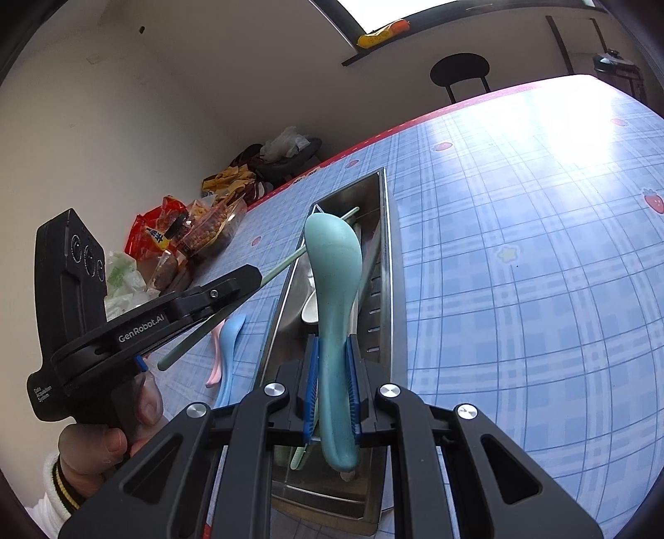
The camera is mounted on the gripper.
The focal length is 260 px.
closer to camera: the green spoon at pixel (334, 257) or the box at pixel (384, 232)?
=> the green spoon
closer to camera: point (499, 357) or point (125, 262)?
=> point (499, 357)
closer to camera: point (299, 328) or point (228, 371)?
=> point (299, 328)
